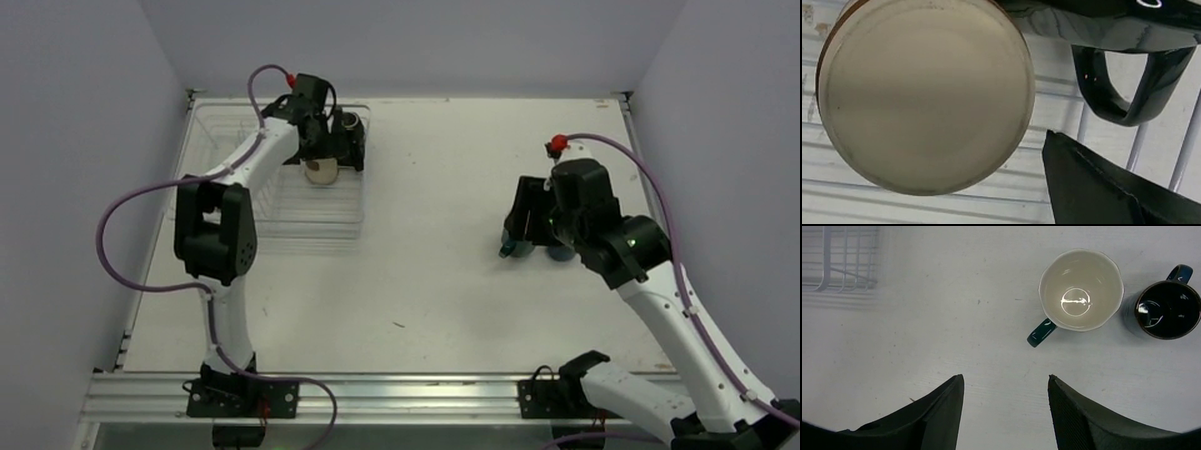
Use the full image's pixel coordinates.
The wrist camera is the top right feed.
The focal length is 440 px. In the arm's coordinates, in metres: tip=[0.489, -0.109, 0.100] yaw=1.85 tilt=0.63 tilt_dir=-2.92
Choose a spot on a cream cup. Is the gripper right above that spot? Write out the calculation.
Cream cup: pixel (926, 85)
Going straight down, the gripper lands at: (917, 161)
Error right in the image ≈ 0.003 m
Error up in the image ≈ 0.030 m
Image right, in the arm's axes = (cos(yaw), sin(yaw)) = (cos(1.85), sin(1.85)) = (-0.276, 0.961)
Image up, in the arm's axes = (-sin(yaw), cos(yaw)) = (-0.961, -0.276)
Move = error right × image right + error up × image up = 0.003 × (-0.276, 0.961) + 0.030 × (-0.961, -0.276) = (-0.030, -0.005) m
New position = tip + move = (0.489, -0.109) + (-0.030, -0.005) = (0.459, -0.114) m
Length of the move = √((-0.030)² + (-0.005)²) = 0.030 m
Lined up (within 0.02 m)? 0.030 ≥ 0.02, so no
